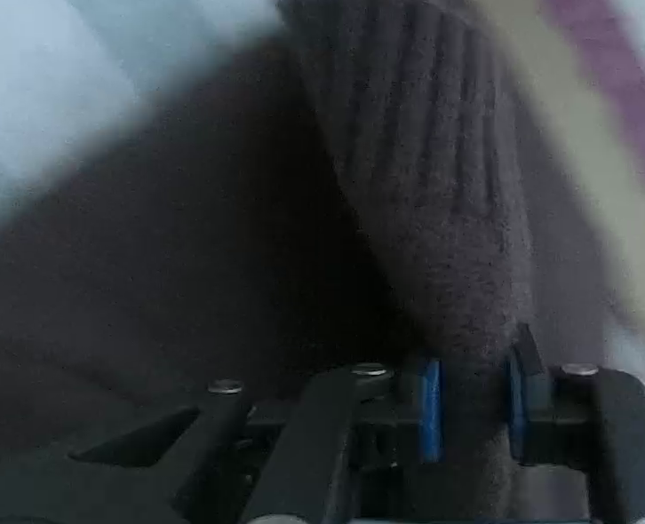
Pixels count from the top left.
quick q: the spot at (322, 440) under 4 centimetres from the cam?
No
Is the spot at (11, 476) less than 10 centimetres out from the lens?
Yes
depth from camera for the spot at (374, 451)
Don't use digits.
Ten centimetres
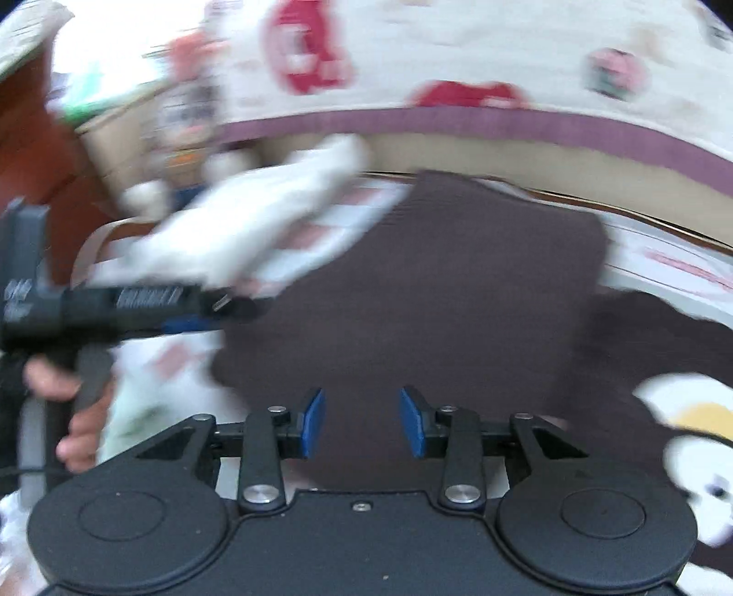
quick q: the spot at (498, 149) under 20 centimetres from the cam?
No
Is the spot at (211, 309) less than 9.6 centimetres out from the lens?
No
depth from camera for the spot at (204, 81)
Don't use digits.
Sixty-one centimetres
